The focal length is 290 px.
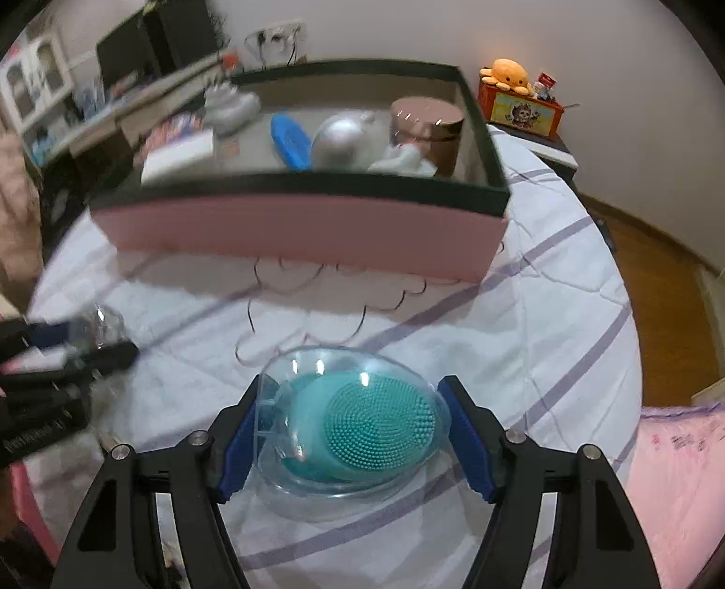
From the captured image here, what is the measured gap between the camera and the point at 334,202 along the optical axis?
0.374 feet

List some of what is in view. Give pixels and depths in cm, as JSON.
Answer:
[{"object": "copper-lidded jar", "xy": [428, 127], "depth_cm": 13.5}, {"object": "teal bristled brush", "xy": [365, 422], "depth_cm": 8.3}]

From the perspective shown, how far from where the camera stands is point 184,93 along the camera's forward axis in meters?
0.741

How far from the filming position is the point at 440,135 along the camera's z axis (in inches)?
5.46

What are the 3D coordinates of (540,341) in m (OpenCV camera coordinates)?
(0.086, 0.022, 0.119)

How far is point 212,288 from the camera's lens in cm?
14.6

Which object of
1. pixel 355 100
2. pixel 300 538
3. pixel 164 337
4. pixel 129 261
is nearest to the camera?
pixel 300 538

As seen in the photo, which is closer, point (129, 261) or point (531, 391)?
point (531, 391)

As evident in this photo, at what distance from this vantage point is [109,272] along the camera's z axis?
160 mm

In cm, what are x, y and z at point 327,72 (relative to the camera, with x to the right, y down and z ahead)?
(-3.5, -23.9, 24.1)

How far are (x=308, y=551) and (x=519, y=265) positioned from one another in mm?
170

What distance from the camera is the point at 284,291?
143 millimetres

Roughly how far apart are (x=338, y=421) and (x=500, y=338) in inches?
3.27

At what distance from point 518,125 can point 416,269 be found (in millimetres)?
1121

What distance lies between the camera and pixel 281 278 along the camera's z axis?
5.79 inches

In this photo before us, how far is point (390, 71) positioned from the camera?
232 millimetres

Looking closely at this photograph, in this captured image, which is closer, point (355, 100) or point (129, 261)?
point (129, 261)

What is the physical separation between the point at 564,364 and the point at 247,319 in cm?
15.7
